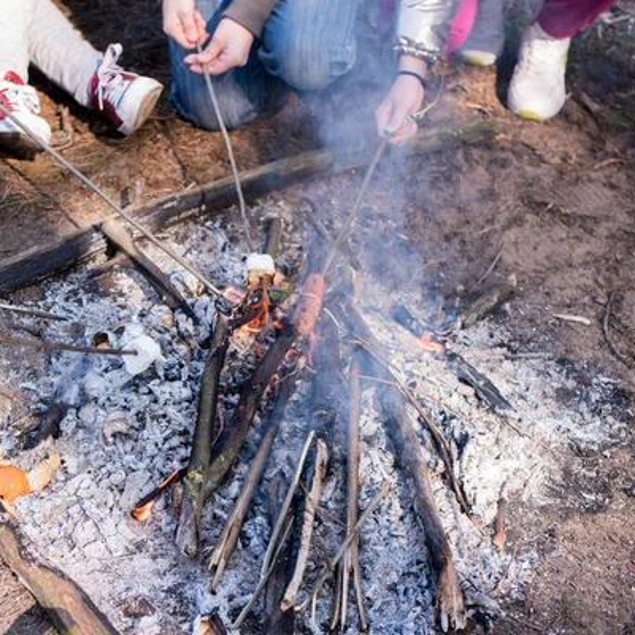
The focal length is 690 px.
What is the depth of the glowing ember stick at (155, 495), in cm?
236.5
